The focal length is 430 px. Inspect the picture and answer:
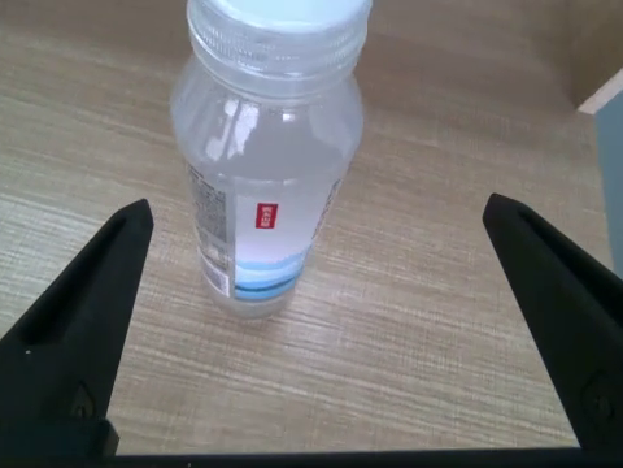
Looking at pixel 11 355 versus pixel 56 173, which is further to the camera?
pixel 56 173

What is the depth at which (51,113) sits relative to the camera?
10.70 inches

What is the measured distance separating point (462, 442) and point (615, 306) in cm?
18.9

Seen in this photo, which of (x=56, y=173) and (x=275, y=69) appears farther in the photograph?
(x=56, y=173)

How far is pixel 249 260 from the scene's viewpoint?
0.157m

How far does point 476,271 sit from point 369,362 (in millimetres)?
100

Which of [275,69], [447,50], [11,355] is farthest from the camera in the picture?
[447,50]

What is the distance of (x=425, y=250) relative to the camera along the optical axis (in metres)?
0.291

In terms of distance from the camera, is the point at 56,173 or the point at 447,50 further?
the point at 447,50

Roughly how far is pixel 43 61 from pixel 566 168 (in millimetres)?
404

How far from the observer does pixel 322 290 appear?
0.265 metres

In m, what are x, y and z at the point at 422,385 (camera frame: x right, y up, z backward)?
(0.065, -0.089, -0.253)

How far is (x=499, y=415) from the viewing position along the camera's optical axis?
25.4cm

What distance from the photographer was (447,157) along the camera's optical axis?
12.94 inches

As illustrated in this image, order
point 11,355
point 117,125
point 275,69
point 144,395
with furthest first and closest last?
point 117,125 → point 144,395 → point 275,69 → point 11,355

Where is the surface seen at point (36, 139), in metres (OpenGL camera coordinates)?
(-0.178, 0.061, -0.262)

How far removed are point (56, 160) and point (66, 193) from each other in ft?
0.083

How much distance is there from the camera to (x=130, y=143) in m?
0.275

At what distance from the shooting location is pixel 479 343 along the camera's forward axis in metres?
0.271

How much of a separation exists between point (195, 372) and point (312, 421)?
0.069 m

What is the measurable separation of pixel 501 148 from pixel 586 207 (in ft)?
0.250

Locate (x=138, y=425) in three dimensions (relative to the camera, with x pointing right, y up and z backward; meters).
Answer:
(-0.090, -0.099, -0.213)

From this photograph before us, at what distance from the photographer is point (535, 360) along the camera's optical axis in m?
0.274
